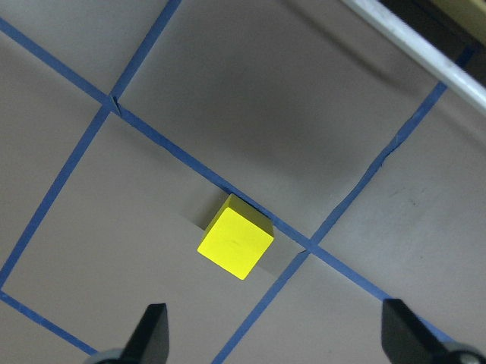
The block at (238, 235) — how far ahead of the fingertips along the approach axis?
14.2 cm
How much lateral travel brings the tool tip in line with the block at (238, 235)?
1.9 cm left
